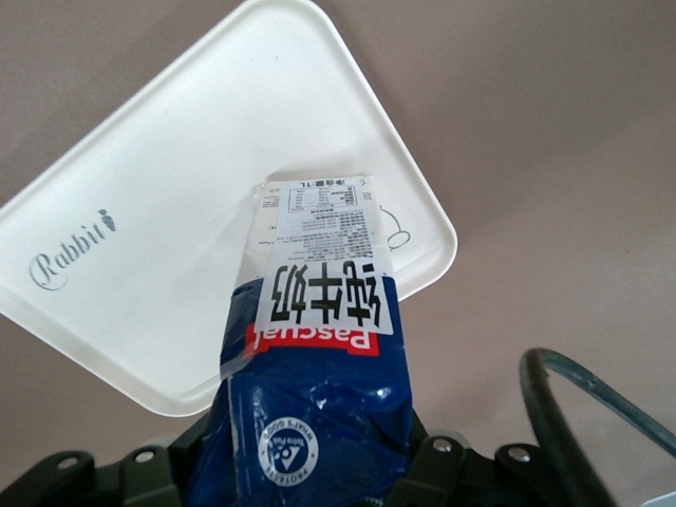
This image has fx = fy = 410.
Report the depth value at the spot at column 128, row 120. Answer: about 0.243 metres
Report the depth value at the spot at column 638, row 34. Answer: about 0.244 metres
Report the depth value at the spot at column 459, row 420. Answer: about 0.428 metres
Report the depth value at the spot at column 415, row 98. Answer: about 0.254 metres
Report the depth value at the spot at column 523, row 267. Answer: about 0.330 metres
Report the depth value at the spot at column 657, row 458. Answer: about 0.498 metres
